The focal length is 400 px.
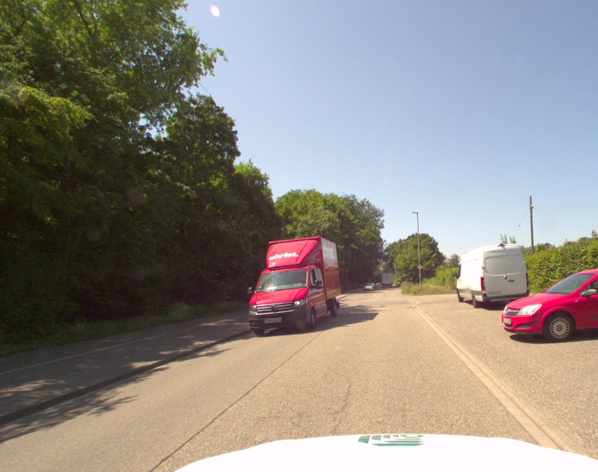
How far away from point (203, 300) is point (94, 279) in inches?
437

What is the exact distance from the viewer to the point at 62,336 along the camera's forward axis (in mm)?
13886

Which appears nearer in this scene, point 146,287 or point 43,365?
point 43,365

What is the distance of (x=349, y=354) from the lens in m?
8.03

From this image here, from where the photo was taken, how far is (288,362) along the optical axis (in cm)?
770

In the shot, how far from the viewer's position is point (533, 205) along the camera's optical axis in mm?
31964

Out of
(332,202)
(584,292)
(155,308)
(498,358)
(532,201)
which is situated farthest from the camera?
(332,202)

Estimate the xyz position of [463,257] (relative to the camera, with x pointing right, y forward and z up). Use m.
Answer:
(8.44, 19.53, -1.01)

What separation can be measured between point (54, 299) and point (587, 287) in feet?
48.6

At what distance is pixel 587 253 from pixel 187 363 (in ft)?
49.8

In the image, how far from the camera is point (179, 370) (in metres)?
8.44

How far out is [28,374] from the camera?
8928mm

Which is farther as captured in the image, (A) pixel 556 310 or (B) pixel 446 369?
(A) pixel 556 310

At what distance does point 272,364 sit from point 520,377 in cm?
447

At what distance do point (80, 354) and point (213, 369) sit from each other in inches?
189

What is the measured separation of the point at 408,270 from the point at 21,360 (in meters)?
52.4

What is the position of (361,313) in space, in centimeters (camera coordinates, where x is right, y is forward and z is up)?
(293, 1829, -351)

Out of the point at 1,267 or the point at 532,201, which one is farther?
the point at 532,201

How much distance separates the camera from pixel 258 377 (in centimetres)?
669

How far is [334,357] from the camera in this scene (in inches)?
307

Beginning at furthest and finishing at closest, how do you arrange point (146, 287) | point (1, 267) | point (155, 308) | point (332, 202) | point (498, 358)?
point (332, 202)
point (155, 308)
point (146, 287)
point (1, 267)
point (498, 358)

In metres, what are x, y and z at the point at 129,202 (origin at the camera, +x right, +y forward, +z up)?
(-5.70, 16.06, 1.06)

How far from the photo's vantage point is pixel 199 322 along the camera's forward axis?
19.2 m
